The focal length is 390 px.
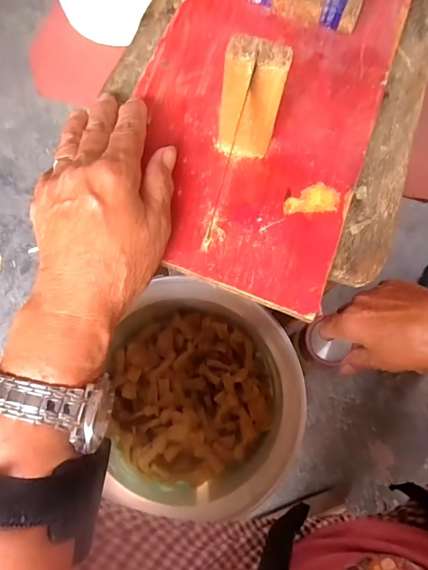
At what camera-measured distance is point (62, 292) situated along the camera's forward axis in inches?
8.10

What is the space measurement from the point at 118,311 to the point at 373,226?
7.07 inches

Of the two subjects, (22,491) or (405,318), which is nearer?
(22,491)

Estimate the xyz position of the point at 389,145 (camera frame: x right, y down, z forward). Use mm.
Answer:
(129, -102, 285)

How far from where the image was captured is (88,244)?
0.208 metres

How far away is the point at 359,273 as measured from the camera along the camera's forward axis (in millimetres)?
258

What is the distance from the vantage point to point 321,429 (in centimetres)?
64.5

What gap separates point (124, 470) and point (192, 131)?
422mm

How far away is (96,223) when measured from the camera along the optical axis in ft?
0.685

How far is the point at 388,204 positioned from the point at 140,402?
41.8 centimetres

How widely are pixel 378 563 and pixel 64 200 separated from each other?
0.314 metres

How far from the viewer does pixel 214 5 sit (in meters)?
0.302

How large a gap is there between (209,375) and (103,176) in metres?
0.406

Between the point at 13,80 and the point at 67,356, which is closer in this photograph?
the point at 67,356

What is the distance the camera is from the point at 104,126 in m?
0.250

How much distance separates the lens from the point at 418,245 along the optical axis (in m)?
0.732

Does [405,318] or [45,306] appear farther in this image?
[405,318]

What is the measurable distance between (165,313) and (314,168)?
344 millimetres

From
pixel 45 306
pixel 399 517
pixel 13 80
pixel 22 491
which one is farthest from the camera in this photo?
pixel 13 80

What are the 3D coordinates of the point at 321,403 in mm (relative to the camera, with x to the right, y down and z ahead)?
(181, 200, 654)

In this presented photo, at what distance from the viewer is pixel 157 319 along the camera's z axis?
0.558 m

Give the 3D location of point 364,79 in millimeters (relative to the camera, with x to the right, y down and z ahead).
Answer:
(111, -151, 286)

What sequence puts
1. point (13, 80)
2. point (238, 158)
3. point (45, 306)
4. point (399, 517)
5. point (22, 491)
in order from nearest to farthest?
1. point (22, 491)
2. point (45, 306)
3. point (238, 158)
4. point (399, 517)
5. point (13, 80)
